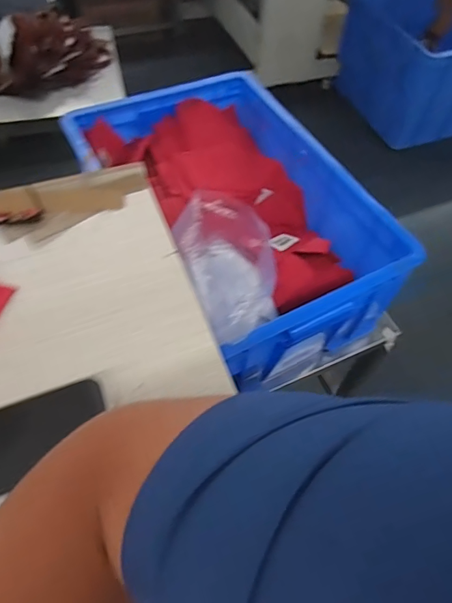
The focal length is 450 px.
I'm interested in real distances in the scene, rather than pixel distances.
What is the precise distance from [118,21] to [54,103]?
1162 mm

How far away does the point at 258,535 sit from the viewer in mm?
176

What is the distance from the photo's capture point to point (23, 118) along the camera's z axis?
156.7cm

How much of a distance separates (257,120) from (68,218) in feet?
1.519

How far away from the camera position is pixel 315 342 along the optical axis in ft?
2.335

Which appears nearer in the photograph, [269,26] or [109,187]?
[109,187]

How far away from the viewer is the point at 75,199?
556mm

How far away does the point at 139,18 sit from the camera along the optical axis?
7.128 feet

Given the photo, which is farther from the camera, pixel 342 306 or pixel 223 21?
pixel 223 21

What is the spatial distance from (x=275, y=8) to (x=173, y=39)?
0.711 meters

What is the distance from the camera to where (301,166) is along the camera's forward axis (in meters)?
0.785

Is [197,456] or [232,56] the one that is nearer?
[197,456]

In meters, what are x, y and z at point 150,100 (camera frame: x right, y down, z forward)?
(-0.138, -0.368, 0.803)

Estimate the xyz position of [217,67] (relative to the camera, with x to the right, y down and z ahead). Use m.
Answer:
(-0.044, -1.272, 2.353)

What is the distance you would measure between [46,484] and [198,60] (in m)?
2.520

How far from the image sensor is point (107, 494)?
0.764ft

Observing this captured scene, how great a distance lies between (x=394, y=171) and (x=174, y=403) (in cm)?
220.3

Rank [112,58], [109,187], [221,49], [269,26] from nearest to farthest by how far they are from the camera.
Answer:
1. [109,187]
2. [112,58]
3. [269,26]
4. [221,49]

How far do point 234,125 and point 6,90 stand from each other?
78.6 centimetres

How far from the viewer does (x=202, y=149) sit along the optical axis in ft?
2.597

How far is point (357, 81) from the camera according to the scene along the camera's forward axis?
76.38 inches

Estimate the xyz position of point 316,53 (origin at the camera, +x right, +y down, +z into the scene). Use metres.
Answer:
(0.409, -1.122, 1.940)

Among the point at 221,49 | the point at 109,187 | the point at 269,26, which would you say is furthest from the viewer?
the point at 221,49
